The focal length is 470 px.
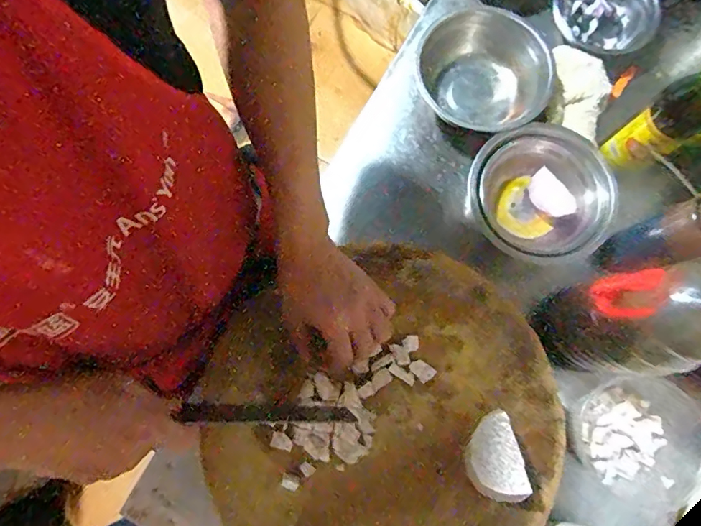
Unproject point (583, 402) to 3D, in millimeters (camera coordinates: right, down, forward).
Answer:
(295, 176, 604)

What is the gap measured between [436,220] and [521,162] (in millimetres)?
148

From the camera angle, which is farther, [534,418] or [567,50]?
[567,50]

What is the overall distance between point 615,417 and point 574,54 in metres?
0.497

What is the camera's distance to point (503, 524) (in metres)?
0.496

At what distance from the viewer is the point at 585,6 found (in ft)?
2.419

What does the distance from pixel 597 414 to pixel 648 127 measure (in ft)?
1.147

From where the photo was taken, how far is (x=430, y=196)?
0.672m

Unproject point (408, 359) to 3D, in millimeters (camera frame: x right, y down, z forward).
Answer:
(64, 107, 525)

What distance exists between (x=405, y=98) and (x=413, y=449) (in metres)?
0.485

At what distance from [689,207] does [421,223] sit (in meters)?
0.304

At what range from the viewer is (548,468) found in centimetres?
50.7

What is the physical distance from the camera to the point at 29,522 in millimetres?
1266

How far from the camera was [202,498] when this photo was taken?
599 millimetres

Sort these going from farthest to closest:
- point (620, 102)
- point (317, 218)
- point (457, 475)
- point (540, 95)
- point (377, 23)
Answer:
point (377, 23) → point (620, 102) → point (540, 95) → point (457, 475) → point (317, 218)

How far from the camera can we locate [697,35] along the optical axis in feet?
2.476

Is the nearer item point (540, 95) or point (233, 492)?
point (233, 492)

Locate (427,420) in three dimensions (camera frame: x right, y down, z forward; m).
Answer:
(0.086, 0.175, 0.528)

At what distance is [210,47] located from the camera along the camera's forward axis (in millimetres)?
402

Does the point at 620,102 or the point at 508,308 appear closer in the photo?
the point at 508,308

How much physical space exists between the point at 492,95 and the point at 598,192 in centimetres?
21.5

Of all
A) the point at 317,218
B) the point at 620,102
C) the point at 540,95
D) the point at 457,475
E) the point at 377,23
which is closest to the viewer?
the point at 317,218

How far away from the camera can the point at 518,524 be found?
49.5 centimetres
